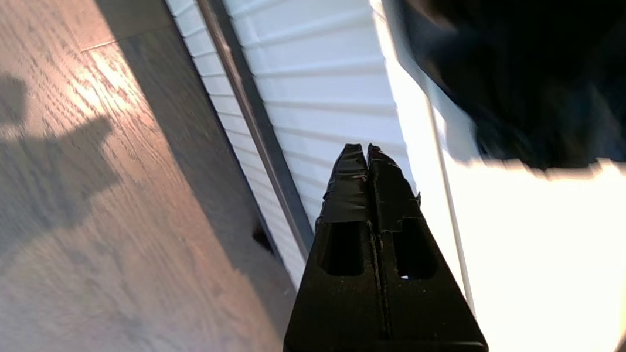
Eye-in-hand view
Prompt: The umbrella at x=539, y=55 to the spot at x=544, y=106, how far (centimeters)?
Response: Around 1.9 centimeters

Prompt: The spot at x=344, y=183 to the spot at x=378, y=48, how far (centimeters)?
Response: Around 8.1 centimeters

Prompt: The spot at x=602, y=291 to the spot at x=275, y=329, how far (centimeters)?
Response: Around 50.4 centimeters

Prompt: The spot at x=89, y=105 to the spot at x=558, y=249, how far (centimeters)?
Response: Around 52.0 centimeters

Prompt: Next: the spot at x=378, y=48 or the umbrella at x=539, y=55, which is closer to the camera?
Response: The umbrella at x=539, y=55

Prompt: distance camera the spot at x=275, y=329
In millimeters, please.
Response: Around 682 millimeters

